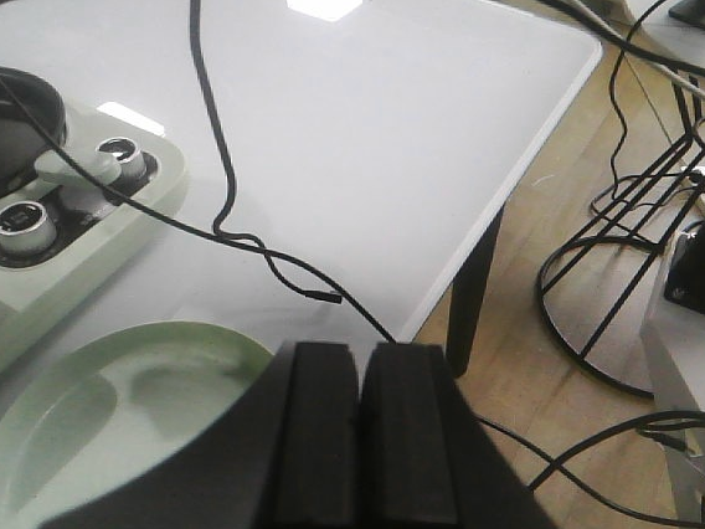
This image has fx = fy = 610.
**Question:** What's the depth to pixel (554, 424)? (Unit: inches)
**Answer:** About 51.5 in

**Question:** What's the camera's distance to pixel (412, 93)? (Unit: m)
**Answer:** About 0.657 m

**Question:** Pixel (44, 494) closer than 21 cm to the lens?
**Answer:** Nope

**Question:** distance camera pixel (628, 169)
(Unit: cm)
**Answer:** About 189.2 cm

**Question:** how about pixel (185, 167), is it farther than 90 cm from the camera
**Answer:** Nope

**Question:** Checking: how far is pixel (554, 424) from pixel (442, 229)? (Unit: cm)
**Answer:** About 93.9 cm

